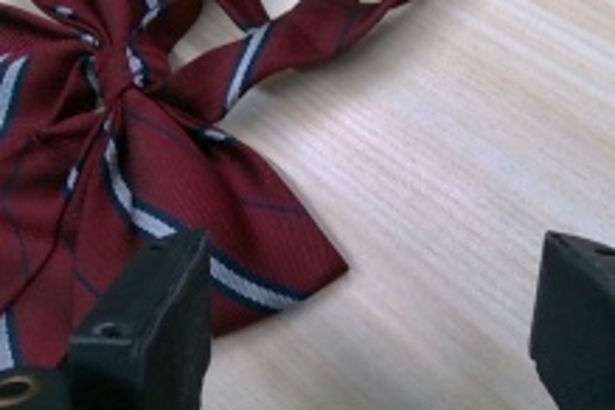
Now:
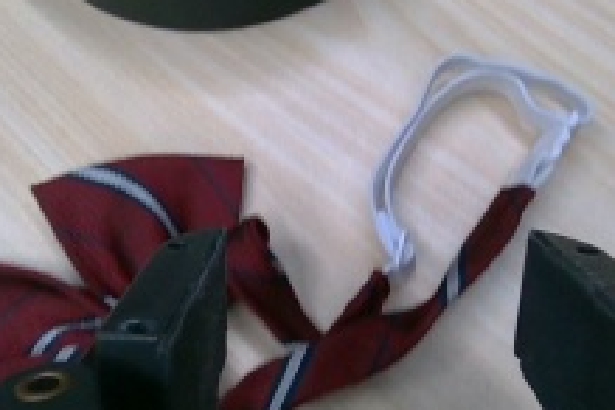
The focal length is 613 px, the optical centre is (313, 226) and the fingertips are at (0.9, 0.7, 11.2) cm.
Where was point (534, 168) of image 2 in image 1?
out of view
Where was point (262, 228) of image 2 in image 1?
out of view
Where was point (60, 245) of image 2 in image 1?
out of view
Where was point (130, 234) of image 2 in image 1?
out of view
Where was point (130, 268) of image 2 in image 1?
out of view
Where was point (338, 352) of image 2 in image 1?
[294, 36]
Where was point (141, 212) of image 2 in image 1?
out of view
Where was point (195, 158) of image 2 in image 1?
out of view
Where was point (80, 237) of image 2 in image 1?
out of view
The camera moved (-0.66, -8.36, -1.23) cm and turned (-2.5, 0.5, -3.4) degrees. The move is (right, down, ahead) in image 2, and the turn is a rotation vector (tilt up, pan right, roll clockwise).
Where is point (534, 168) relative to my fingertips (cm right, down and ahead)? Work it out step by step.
Same point in image 1: out of view, so can't triangulate
Estimated depth ≈ 17.7 cm
Right of the camera = (x − centre x) × depth / focal length = (534 − 313) × 17.7 / 613 = 6.4 cm
Down from the camera = (y − centre y) × depth / focal length = (168 − 226) × 17.7 / 613 = -1.7 cm
From the fingertips = (right, down, depth) − fingertips = (6.4, -1.7, 17.7) − (0.9, 0.7, 11.2) = (5.5, -2.4, 6.5) cm
Would closing now pinch that exact spot? no
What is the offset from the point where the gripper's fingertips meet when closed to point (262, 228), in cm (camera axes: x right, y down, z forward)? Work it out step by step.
Same point in image 1: out of view, so can't triangulate
Estimated depth ≈ 16.0 cm
Right of the camera = (x − centre x) × depth / focal length = (262 − 313) × 16.0 / 613 = -1.3 cm
Down from the camera = (y − centre y) × depth / focal length = (228 − 226) × 16.0 / 613 = 0.1 cm
From the fingertips = (right, down, depth) − fingertips = (-1.3, 0.1, 16.0) − (0.9, 0.7, 11.2) = (-2.2, -0.6, 4.8) cm
Would closing now pinch that exact spot? no
